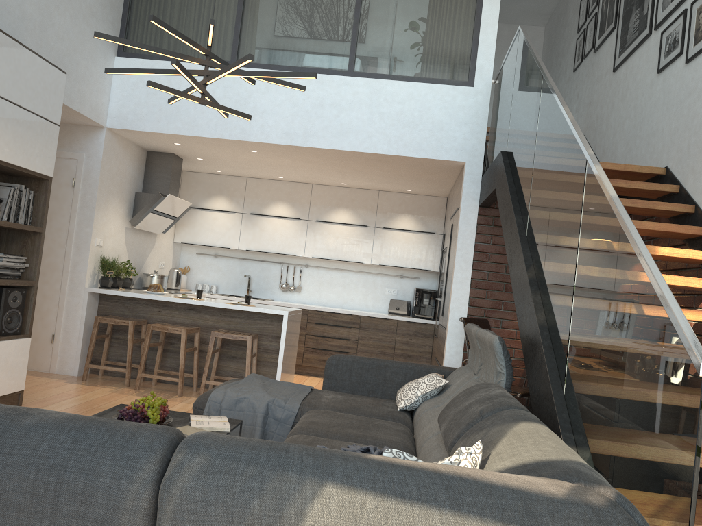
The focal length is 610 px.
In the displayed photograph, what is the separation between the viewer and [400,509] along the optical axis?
126cm

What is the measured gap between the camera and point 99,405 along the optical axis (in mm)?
4721

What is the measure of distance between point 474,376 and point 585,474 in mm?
2173

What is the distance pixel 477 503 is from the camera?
1271 mm

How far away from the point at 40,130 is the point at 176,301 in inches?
79.3

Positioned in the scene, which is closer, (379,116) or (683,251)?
(683,251)

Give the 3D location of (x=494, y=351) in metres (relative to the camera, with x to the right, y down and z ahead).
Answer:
(0.70, 0.43, 2.96)

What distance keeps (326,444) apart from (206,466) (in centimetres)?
152

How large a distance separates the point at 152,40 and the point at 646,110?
4.54m

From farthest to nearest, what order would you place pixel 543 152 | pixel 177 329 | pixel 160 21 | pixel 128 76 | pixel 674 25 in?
pixel 128 76 → pixel 177 329 → pixel 674 25 → pixel 543 152 → pixel 160 21

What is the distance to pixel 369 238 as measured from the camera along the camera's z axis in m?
7.70

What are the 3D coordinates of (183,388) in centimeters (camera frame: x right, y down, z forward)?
(-159, 119, 577)

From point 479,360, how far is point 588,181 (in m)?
1.61

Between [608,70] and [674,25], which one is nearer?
[674,25]

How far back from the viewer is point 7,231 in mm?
4496

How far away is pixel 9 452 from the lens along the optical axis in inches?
52.6

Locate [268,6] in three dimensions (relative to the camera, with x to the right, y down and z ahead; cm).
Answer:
(-79, -247, 585)

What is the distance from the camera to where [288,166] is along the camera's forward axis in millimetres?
6814

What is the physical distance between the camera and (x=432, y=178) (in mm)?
6539

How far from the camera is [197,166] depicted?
7.51m

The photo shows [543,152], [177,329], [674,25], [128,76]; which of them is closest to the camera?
[543,152]

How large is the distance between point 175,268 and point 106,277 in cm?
163

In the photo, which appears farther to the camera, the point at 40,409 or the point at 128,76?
the point at 128,76
